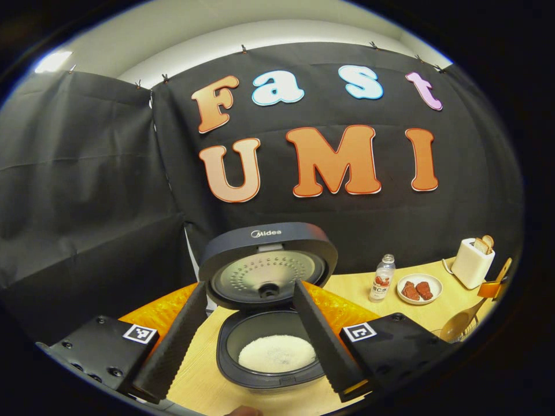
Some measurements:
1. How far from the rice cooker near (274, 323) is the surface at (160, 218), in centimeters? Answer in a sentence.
The straight-line distance between the surface at (160, 218) and the rice cooker near (274, 323) is 79.7 centimetres.
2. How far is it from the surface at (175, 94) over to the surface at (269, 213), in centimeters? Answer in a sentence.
The distance from the surface at (175, 94) to the surface at (269, 213) is 102.1 centimetres.
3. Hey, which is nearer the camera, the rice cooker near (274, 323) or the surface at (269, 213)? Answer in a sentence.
Comparing how far the rice cooker near (274, 323) and the surface at (269, 213) are from the camera, the nearer is the rice cooker near (274, 323).
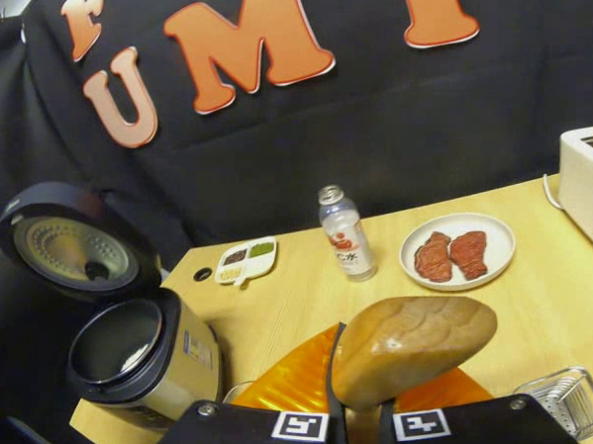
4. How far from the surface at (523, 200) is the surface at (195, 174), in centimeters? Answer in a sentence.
The straight-line distance between the surface at (195, 174) and the surface at (523, 200) is 83.0 centimetres.
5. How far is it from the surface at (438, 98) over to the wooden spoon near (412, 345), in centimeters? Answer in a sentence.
The distance from the surface at (438, 98) to the wooden spoon near (412, 345) is 66.0 centimetres.
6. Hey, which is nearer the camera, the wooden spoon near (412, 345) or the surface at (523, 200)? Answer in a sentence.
Comparing how far the wooden spoon near (412, 345) and the surface at (523, 200) are from the camera, the nearer is the wooden spoon near (412, 345).
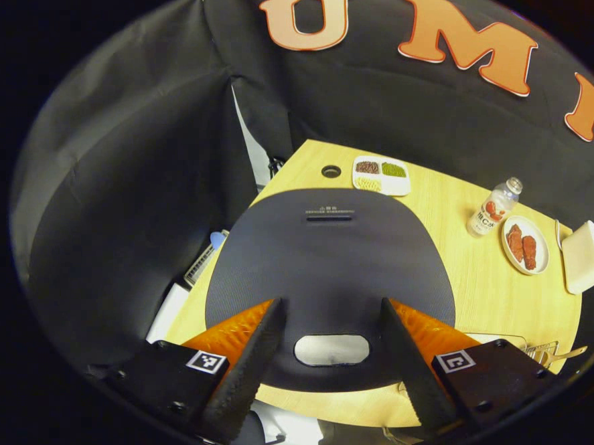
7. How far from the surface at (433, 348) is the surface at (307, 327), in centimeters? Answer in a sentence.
The straight-line distance between the surface at (307, 327) and the surface at (433, 348) is 10.8 centimetres.
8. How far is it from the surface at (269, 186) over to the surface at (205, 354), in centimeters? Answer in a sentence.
The distance from the surface at (269, 186) to the surface at (205, 354) is 57.6 centimetres.
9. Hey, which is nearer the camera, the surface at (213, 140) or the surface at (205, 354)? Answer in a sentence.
Comparing how far the surface at (213, 140) and the surface at (205, 354) are from the camera, the nearer is the surface at (205, 354).
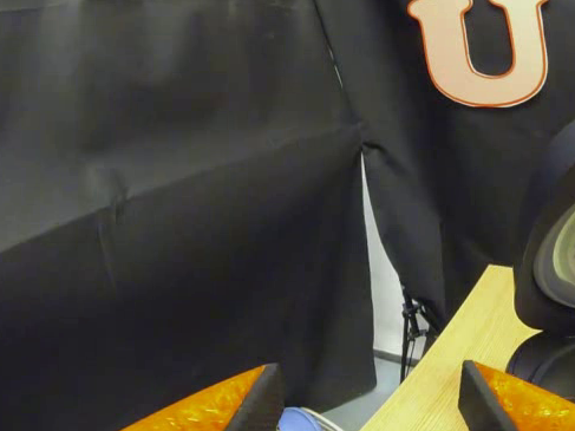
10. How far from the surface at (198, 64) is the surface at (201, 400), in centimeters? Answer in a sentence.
The straight-line distance between the surface at (201, 400) and the surface at (198, 64) is 68.2 centimetres.
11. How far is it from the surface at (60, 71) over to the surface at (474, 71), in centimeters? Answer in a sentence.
The distance from the surface at (60, 71) to the surface at (474, 71) is 80.6 centimetres.
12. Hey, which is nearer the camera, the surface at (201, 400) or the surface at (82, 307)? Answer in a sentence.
Comparing how far the surface at (201, 400) and the surface at (82, 307) are from the camera, the nearer is the surface at (201, 400).
